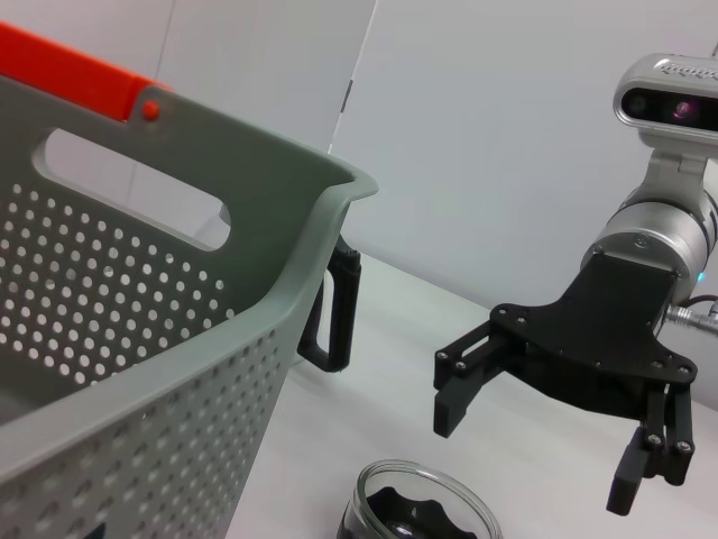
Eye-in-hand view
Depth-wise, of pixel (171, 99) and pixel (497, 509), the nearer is pixel (171, 99).
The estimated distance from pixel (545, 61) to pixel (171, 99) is 60 centimeters.
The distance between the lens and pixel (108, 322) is 34 centimeters.
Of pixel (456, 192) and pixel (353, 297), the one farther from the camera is pixel (456, 192).
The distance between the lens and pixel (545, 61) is 81 centimeters.
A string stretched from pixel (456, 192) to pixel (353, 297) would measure 41 centimeters.
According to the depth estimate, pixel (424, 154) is 87 centimeters from the camera.
